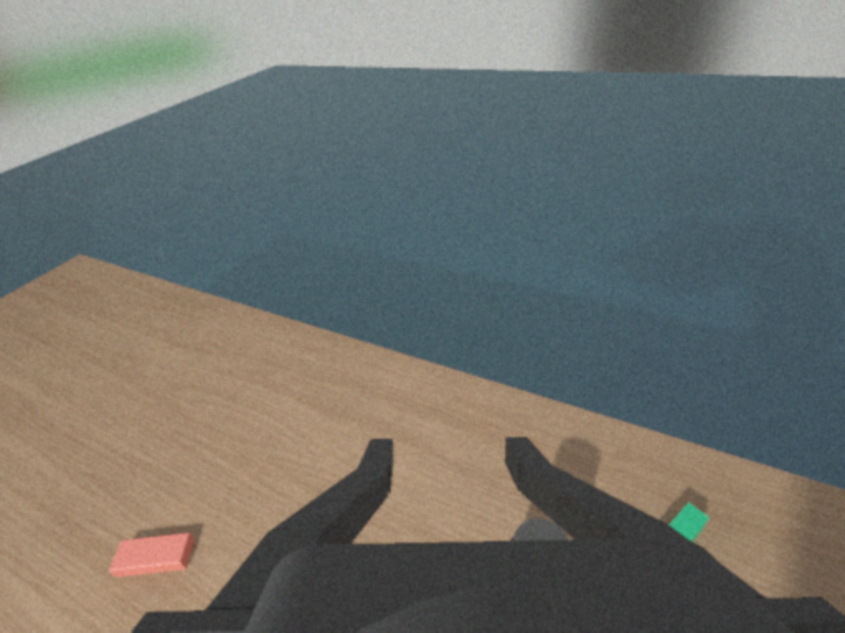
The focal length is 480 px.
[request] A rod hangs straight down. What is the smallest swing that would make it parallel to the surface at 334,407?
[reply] 90 degrees
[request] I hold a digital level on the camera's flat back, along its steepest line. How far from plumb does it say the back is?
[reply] 40 degrees
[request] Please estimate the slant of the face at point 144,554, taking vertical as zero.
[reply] 90 degrees
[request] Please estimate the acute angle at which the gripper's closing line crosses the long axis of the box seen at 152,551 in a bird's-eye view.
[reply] 3 degrees
